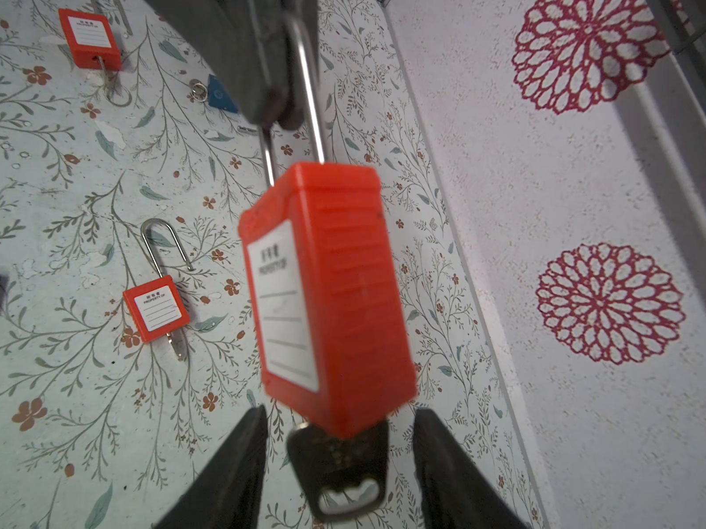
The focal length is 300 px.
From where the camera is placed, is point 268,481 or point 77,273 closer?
point 77,273

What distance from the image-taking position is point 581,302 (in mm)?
486

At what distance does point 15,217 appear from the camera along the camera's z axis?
229 millimetres

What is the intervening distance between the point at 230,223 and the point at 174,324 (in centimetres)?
12.0

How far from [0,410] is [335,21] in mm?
665

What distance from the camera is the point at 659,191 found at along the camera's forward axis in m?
0.405

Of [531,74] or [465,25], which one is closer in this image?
[531,74]

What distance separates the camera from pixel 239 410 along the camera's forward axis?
29.0 cm

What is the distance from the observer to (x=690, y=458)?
1.355 ft

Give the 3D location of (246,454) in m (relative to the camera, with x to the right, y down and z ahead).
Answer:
(-0.027, 0.045, 0.075)

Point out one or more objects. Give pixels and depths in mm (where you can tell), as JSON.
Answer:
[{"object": "red padlock", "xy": [333, 297], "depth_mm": 53}, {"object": "key", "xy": [339, 463]}]

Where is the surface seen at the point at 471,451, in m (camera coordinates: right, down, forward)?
(0.176, 0.261, 0.458)

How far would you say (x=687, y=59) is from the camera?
35.1 centimetres

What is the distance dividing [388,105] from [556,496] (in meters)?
0.728

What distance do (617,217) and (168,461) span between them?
0.609 m

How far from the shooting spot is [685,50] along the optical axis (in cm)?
34.9

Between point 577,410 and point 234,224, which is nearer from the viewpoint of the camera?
point 234,224

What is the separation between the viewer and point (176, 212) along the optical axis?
0.989 feet
